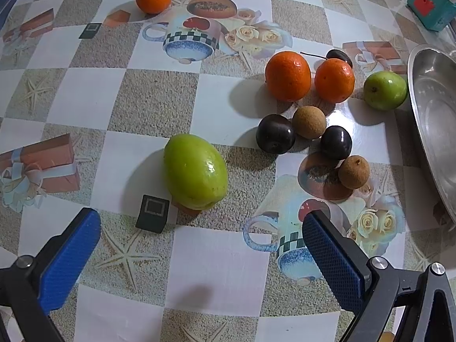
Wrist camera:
Query: If the robot picked up the orange at (x=288, y=76), would it need to carry it left or right to reach the green fruit at (x=196, y=175)?
Result: left
Query: For grasp planning: is the width of the green fruit at (x=196, y=175) less than 3 in? (Y/N)
Result: Y
Query: Which way does the orange at (x=288, y=76) have to go in the picture to reach the green fruit at (x=196, y=175)? Up or down?
Result: down
